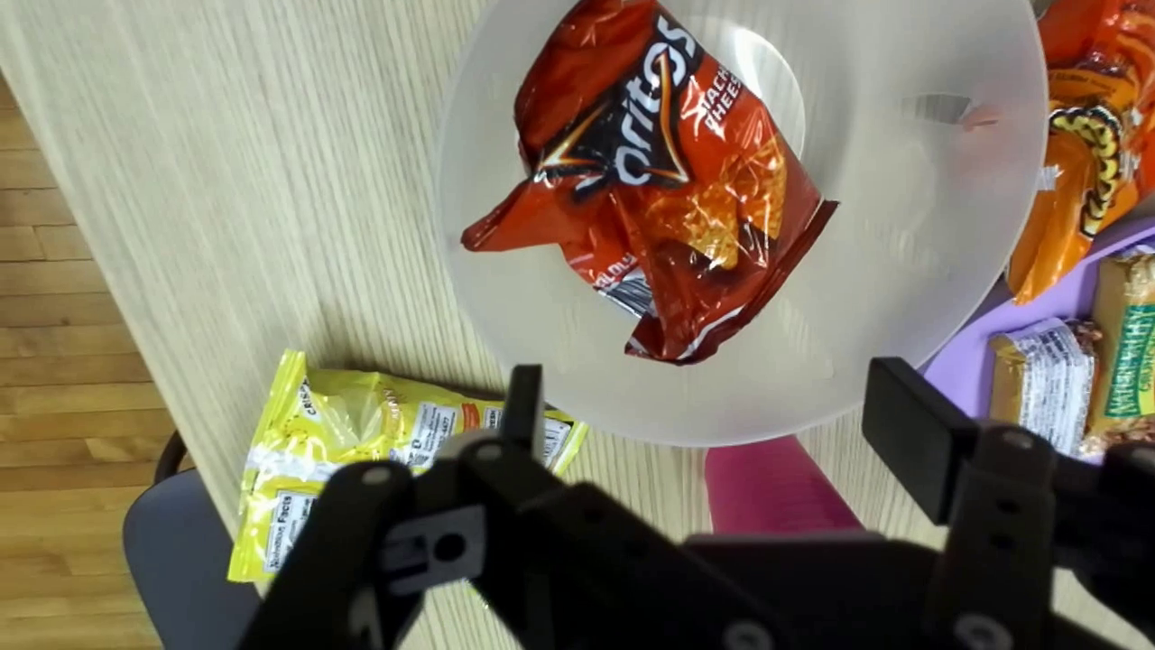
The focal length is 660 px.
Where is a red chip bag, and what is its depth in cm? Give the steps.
Pixel: (673, 194)
Endpoints: (588, 283), (727, 69)
Apparent size = √((727 - 588)² + (283 - 69)²) = 255 px
True size ≈ 9.2 cm
Depth = focal length · true size / apparent size = 660 · 9.2 / 255 = 23.8 cm
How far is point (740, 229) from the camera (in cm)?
25.1
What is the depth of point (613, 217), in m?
0.23
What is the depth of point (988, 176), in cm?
23.2
